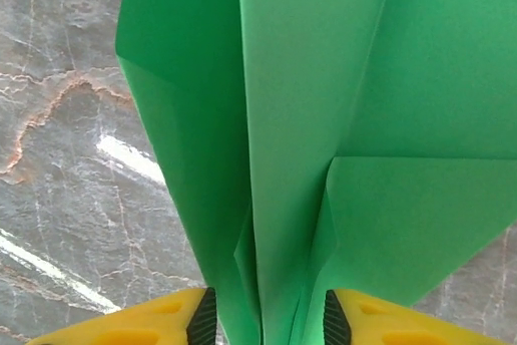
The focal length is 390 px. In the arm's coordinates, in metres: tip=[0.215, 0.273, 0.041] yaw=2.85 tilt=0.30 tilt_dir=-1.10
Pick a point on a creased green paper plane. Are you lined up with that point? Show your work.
Creased green paper plane: at (358, 92)
Spot straight below the gripper: (277, 285)
Offset right in the picture ~ 0.018 m
Offset up in the picture ~ 0.049 m
Picture right, in the arm's axes = (cos(yaw), sin(yaw)) = (cos(2.85), sin(2.85)) = (-0.958, 0.287)
Picture up, in the arm's axes = (-sin(yaw), cos(yaw)) = (-0.287, -0.958)
Move = offset right * picture right + offset up * picture up = 0.018 * (-0.958, 0.287) + 0.049 * (-0.287, -0.958) = (-0.031, -0.042) m
New position = tip + move = (0.215, 0.273) + (-0.031, -0.042) = (0.184, 0.231) m
Distance to move = sqrt((-0.031)**2 + (-0.042)**2) = 0.052 m
Lined up (within 0.02 m)? 0.052 >= 0.02, so no
